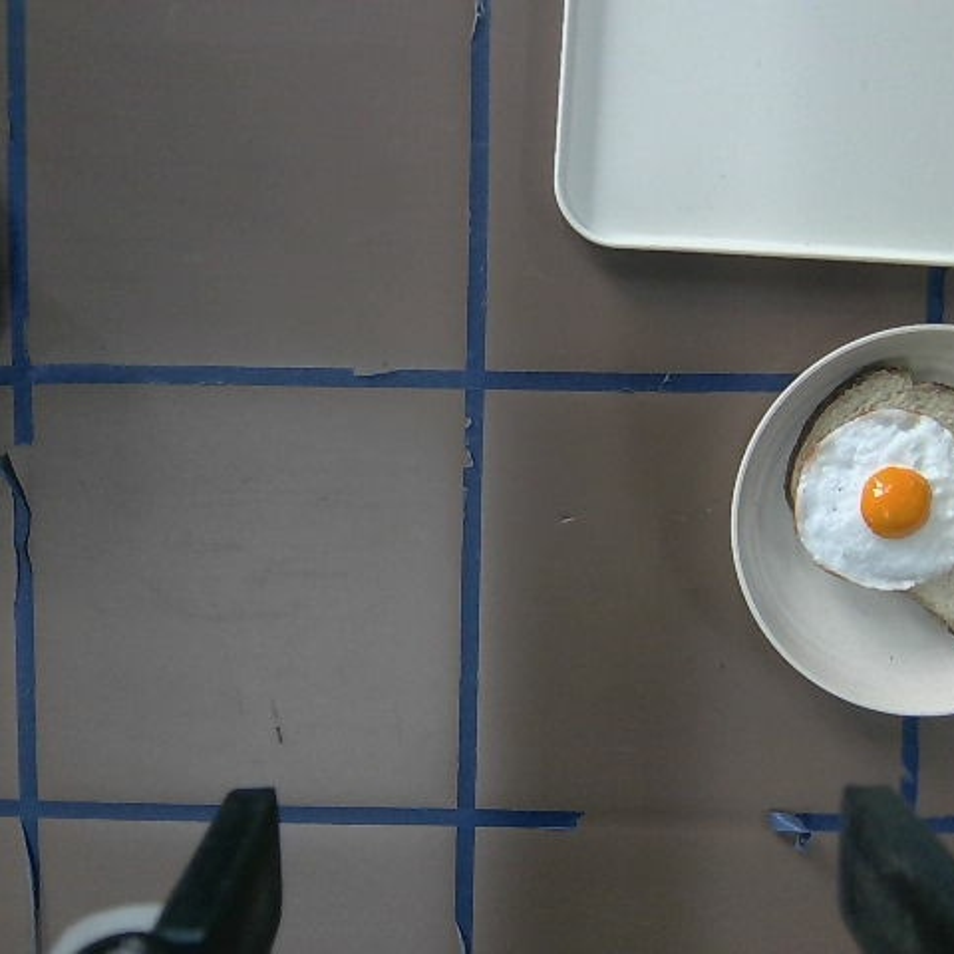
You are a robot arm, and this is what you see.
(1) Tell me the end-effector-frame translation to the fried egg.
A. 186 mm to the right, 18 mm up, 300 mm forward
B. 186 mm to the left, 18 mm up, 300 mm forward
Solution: A
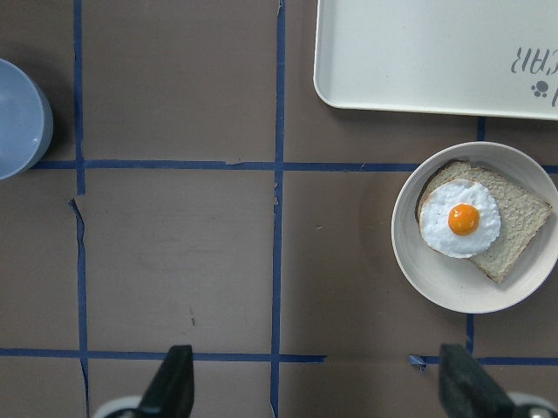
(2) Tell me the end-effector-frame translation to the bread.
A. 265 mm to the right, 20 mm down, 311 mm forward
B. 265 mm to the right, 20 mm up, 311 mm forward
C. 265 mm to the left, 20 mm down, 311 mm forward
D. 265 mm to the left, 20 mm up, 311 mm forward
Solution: B
